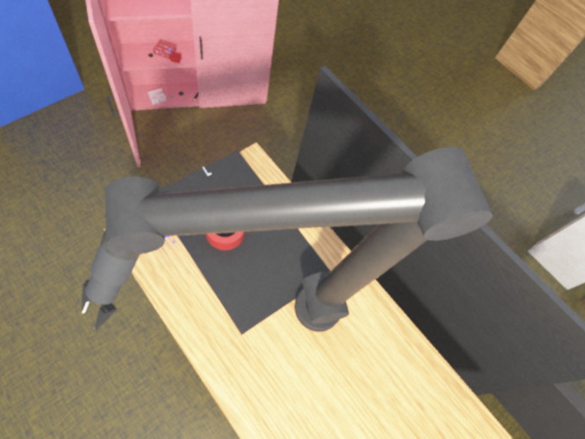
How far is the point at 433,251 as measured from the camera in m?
1.397

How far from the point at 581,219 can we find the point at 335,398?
142.2 cm

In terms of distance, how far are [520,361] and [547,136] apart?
1.711 metres

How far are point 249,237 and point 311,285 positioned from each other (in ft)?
0.914

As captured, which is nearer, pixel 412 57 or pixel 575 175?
pixel 575 175

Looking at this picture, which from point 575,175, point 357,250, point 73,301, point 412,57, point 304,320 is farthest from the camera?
point 412,57

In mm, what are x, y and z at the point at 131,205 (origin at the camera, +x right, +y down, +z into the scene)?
(-270, -24, 722)

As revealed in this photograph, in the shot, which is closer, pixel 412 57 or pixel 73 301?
pixel 73 301

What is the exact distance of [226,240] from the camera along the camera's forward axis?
1.215m

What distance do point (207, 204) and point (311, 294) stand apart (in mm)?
476

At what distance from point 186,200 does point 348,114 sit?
795mm

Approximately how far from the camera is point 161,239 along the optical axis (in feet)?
2.449

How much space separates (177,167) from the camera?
7.125 feet

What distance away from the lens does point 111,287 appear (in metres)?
0.813

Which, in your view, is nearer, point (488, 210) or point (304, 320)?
point (488, 210)

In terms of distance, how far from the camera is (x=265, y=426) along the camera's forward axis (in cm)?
106.9

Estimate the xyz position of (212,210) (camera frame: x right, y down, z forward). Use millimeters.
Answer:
(-129, -15, 700)

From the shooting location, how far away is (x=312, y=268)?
4.150ft

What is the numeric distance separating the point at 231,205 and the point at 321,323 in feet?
1.907

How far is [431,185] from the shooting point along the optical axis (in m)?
0.638

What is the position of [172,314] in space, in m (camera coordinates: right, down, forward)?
(-0.320, 0.255, 1.154)

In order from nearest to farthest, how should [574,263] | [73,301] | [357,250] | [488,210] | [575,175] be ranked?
[488,210], [357,250], [73,301], [574,263], [575,175]

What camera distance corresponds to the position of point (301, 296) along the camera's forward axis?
1188mm
